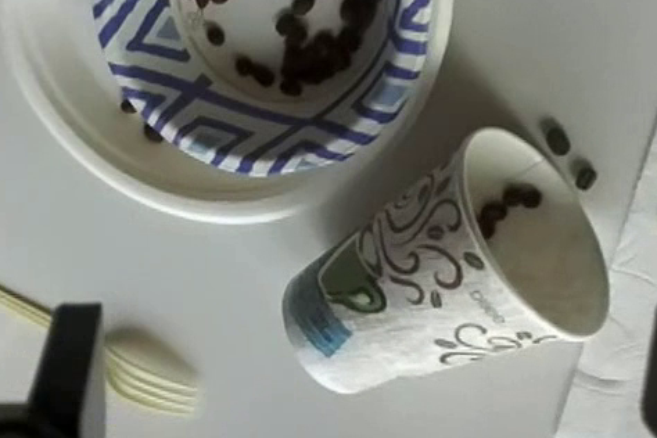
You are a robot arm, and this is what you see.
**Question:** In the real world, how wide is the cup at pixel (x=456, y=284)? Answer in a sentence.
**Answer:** It's about 74 millimetres across.

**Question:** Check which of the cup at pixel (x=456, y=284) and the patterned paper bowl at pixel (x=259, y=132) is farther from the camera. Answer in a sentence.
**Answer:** It's the patterned paper bowl.

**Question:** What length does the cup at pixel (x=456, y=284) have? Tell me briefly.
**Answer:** Approximately 130 millimetres.

